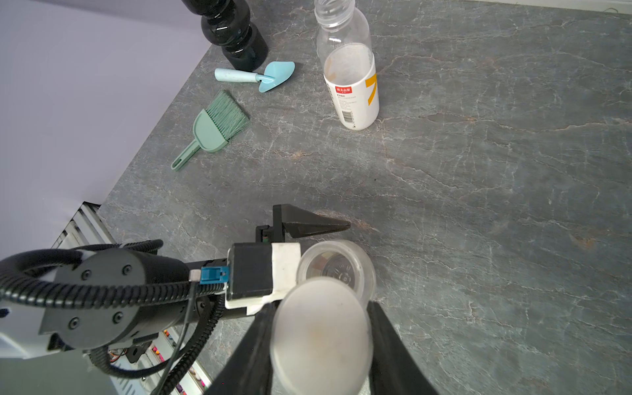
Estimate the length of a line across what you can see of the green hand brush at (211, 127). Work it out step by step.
True size: about 18.3 cm
Edges: (173, 161), (238, 105)
Size in the image = sqrt((238 - 173)^2 + (161 - 105)^2) = 86 px
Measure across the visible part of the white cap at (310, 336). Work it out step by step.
True size: about 3.6 cm
Edges: (272, 336), (371, 336)
Size in the image = 371 - 272 = 99 px
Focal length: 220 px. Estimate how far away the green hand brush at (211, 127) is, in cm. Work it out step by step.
Distance = focal length * true size / size in the image = 220 * 18.3 / 86 = 46.8 cm
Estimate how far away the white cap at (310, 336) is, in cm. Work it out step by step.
Distance = focal length * true size / size in the image = 220 * 3.6 / 99 = 8.0 cm
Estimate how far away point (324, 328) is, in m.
0.08
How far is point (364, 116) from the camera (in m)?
0.33
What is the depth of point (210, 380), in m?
0.33
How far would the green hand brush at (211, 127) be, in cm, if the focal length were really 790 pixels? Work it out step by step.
Distance = focal length * true size / size in the image = 790 * 18.3 / 86 = 168.1 cm
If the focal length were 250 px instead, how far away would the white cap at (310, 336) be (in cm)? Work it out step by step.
Distance = focal length * true size / size in the image = 250 * 3.6 / 99 = 9.1 cm
